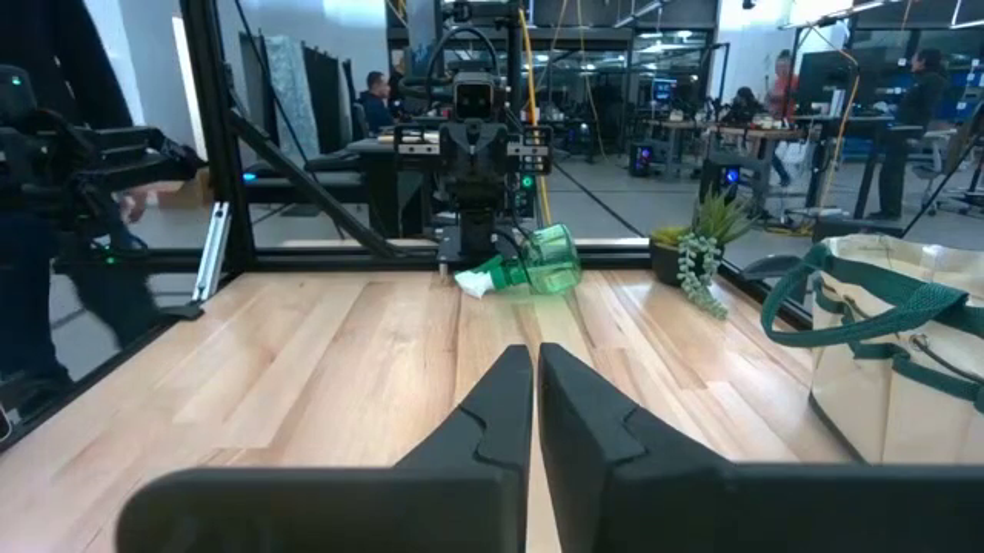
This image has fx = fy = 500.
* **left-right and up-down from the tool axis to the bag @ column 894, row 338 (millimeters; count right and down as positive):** [231, 80]
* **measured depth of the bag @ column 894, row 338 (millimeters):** 293
